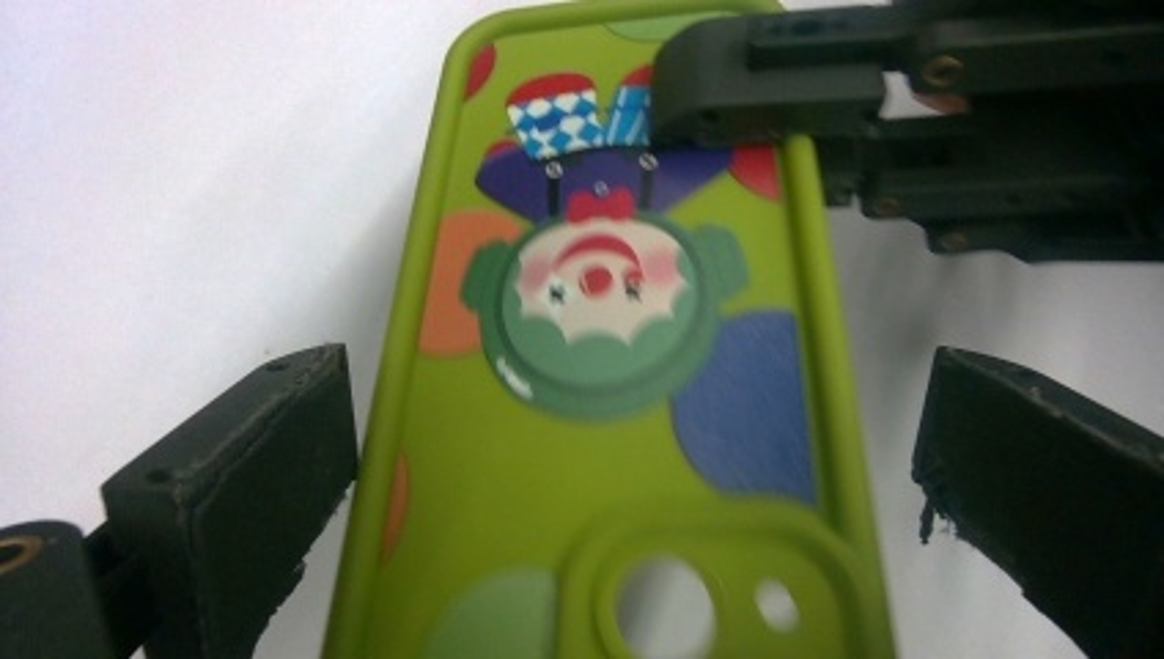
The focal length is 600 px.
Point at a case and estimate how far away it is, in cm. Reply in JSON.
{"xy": [605, 413], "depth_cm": 10.0}
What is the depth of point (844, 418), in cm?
9.4
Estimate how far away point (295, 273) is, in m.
0.18
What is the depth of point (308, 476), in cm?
7.7
